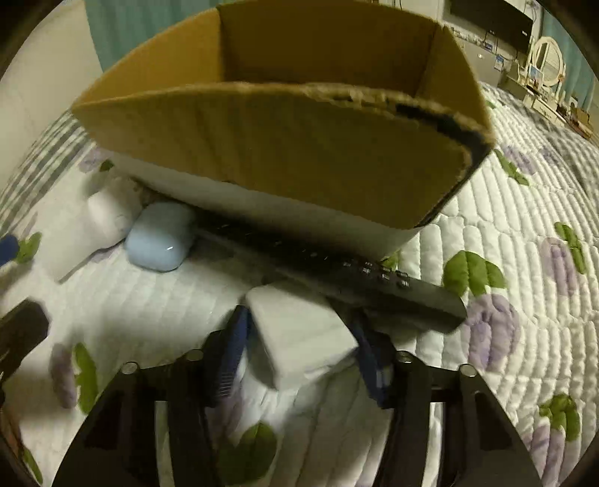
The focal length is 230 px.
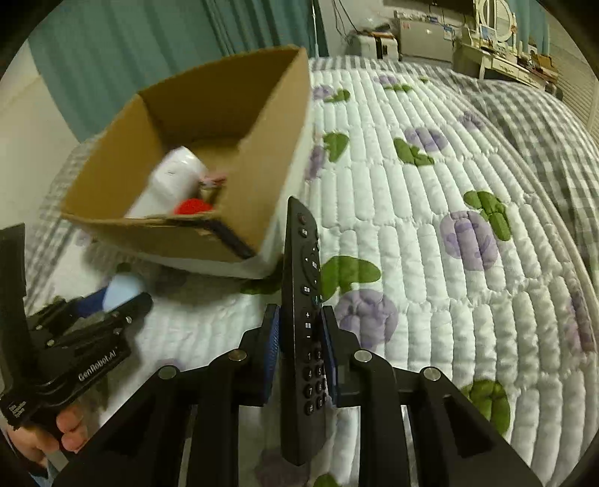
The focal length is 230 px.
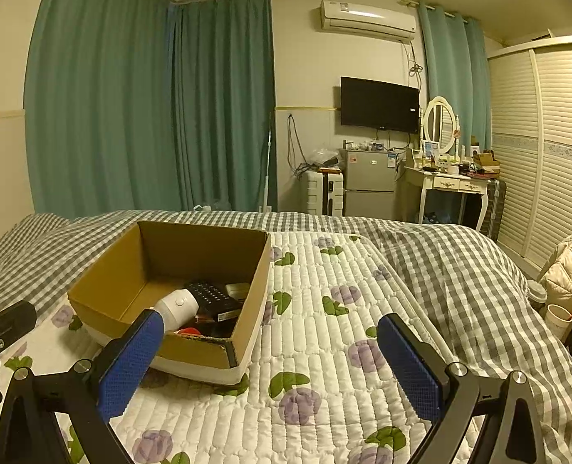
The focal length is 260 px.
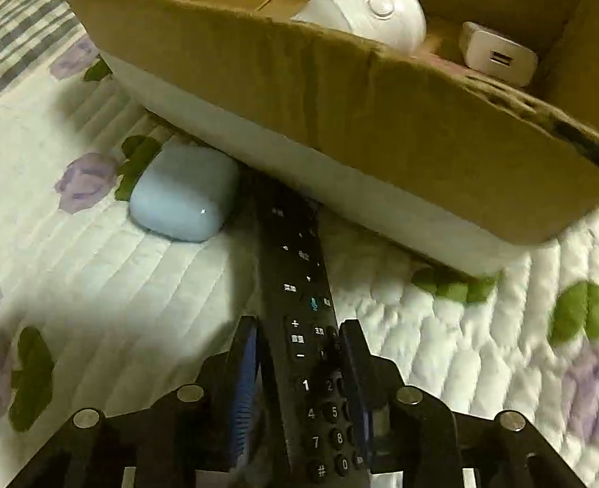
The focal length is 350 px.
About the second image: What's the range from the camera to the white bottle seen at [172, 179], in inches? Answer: 6.6
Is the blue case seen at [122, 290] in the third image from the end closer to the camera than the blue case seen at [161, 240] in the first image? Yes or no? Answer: No
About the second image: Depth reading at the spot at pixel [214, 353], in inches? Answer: 6.0
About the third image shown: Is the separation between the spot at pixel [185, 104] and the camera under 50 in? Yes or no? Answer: No
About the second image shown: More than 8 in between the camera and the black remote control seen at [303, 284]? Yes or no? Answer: No
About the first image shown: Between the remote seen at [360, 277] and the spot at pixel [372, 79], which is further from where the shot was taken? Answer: spot at pixel [372, 79]
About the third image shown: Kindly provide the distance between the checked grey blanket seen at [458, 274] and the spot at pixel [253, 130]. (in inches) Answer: 85.5
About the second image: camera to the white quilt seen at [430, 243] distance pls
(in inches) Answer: 5.6
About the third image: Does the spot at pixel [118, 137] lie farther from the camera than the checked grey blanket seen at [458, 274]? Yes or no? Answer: Yes
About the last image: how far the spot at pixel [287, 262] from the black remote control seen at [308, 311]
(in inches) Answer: 0.8
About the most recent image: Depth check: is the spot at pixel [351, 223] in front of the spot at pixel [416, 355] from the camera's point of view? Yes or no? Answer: No
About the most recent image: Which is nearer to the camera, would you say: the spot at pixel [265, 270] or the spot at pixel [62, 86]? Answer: spot at pixel [265, 270]
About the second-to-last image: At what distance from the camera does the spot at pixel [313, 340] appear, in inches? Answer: 11.9
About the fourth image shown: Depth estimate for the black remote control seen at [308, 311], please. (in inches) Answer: 4.7
